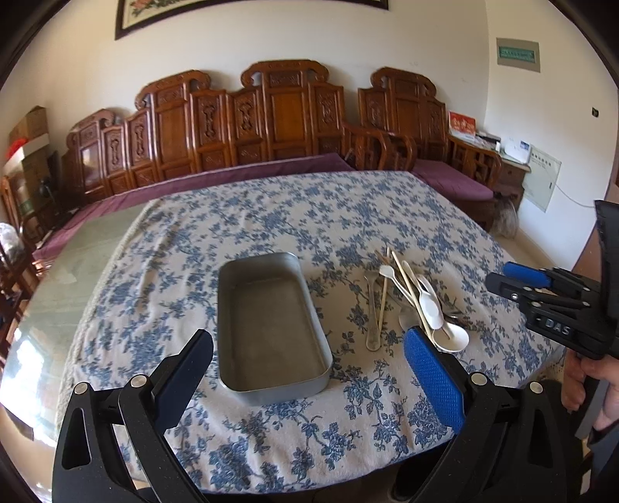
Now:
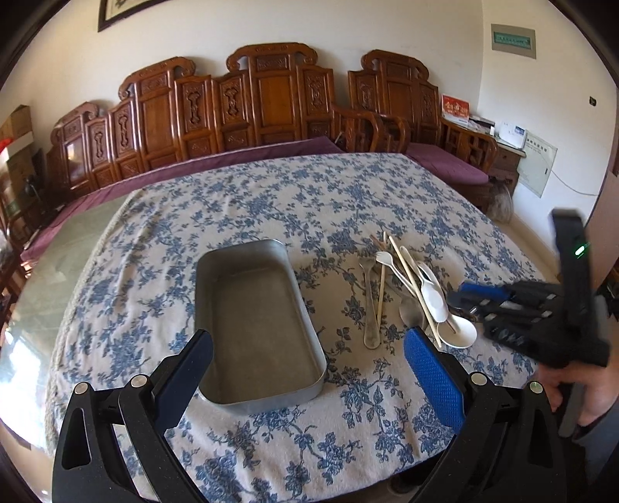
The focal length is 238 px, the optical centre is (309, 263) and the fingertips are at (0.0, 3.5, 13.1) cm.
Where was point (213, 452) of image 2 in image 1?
[227, 438]
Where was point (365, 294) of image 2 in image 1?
[368, 303]
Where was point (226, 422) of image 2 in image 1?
[240, 411]
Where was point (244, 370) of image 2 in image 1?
[258, 365]
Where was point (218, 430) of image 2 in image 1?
[232, 418]
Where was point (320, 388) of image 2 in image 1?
[326, 383]
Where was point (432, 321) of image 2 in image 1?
[428, 328]
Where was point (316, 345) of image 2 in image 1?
[324, 345]
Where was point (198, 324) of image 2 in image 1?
[219, 325]
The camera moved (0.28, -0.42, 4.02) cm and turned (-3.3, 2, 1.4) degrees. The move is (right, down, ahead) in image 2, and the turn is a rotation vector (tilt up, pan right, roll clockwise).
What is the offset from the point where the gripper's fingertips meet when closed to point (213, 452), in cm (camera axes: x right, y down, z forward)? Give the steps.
Same point in image 1: (227, 438)
Lens distortion: too large to triangulate
Estimated depth ≈ 16.9 cm
Right of the camera ≈ -9.6 cm
Down from the camera ≈ 19.1 cm
Offset = (right, down, depth) − fingertips = (-9.6, 19.1, 16.9) − (0.0, 3.5, 13.1) = (-9.6, 15.6, 3.8) cm
Between the fingers? no
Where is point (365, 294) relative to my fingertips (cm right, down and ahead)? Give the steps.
Same point in image 1: (368, 303)
Lens distortion: small
Corrected for the turn = (368, 303) rotated by (3.3, -2, -1.4) degrees = (360, 287)
Parallax in y = 287 − 294 = -7 px, too small to triangulate
Estimated depth ≈ 32.2 cm
Right of the camera ≈ 7.8 cm
Down from the camera ≈ 4.3 cm
Offset = (right, down, depth) − fingertips = (7.8, 4.3, 32.2) − (0.0, 3.5, 13.1) = (7.8, 0.8, 19.1) cm
Between the fingers? no
